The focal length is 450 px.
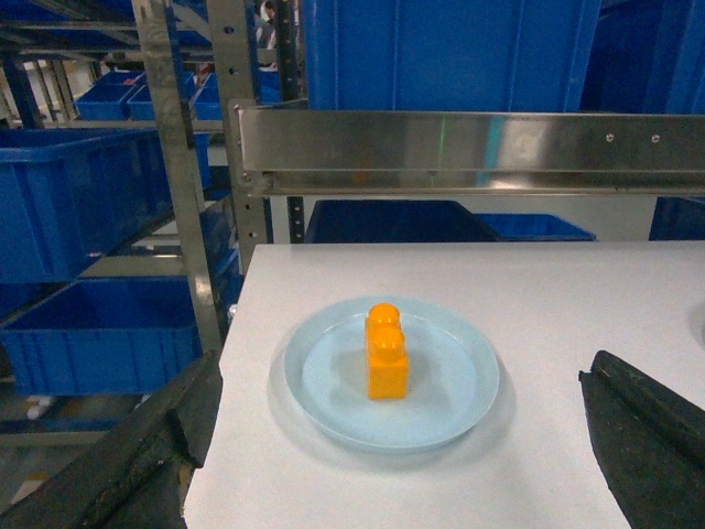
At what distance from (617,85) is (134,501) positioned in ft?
2.359

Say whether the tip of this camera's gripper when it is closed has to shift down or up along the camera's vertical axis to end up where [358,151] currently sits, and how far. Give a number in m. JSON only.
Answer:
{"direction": "up", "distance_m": 0.168}

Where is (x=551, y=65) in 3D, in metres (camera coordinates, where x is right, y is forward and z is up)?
(0.212, 0.499, 0.237)

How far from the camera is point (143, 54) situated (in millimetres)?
565

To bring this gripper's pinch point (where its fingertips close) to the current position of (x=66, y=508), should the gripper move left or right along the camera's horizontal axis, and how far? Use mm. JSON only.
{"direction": "left", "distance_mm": 50}

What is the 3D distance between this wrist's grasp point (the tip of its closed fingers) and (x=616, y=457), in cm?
4.7

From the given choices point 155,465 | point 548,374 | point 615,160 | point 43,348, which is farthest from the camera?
point 43,348

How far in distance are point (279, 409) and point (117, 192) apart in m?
0.551

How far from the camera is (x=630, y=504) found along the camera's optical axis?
0.087 meters

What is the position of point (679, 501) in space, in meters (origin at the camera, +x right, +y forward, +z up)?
(0.055, 0.077, -0.039)

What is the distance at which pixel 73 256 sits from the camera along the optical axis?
59.0 cm

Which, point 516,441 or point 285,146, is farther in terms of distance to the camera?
point 285,146

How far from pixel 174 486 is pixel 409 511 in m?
0.239

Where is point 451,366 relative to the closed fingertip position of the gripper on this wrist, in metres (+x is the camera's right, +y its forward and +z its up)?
(0.069, 0.293, -0.056)

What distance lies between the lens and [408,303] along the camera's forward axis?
45.5cm

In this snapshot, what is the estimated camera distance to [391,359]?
340mm

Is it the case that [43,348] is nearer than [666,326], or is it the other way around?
[666,326]

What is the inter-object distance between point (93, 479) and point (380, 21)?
1.672ft

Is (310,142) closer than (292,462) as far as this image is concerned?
No

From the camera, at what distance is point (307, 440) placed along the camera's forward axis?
32.8cm

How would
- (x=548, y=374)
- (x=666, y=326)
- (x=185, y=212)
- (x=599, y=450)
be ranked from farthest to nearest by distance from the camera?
(x=185, y=212) > (x=666, y=326) > (x=548, y=374) > (x=599, y=450)

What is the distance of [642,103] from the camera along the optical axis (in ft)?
1.836

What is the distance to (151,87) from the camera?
583mm

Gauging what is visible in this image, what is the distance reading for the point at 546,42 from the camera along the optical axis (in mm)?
490

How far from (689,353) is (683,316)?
68 millimetres

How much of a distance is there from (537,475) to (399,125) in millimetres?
378

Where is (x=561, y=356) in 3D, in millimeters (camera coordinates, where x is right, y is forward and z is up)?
(185, 415, -74)
